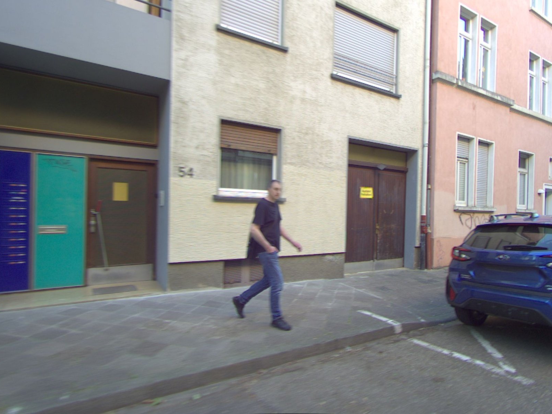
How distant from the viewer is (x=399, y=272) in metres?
7.58

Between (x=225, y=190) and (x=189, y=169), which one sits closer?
(x=189, y=169)

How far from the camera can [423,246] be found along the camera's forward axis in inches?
339

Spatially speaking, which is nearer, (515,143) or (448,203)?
(448,203)

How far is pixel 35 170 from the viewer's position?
533cm

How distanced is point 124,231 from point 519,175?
42.7 ft

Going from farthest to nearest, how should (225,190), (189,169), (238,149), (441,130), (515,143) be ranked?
(515,143) > (441,130) > (238,149) > (225,190) > (189,169)

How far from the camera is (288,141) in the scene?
656cm

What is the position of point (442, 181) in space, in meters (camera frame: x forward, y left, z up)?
(8.77, -4.40, 0.64)

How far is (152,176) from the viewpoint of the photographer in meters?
6.21

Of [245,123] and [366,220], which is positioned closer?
[245,123]

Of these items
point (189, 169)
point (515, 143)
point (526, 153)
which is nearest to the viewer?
point (189, 169)

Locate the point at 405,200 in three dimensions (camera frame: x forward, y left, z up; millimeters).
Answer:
(8728, -3401, 162)

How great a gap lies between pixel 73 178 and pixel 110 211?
2.41 ft

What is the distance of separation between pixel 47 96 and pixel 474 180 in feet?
34.5

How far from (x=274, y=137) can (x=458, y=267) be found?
3830mm

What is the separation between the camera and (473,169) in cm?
955

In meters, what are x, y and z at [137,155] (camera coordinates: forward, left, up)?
(6.04, 2.40, 0.85)

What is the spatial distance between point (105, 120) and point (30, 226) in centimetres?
192

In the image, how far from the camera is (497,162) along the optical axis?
404 inches

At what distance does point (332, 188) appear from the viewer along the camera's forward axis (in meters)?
7.13

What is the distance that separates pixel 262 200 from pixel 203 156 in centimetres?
190

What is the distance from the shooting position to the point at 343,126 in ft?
23.9
